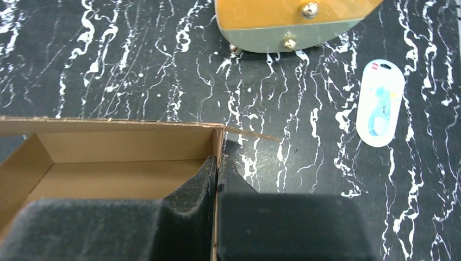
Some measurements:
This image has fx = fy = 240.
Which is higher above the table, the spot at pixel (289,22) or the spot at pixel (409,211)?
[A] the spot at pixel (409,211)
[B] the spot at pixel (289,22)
B
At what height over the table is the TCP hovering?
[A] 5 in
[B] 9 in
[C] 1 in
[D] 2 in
B
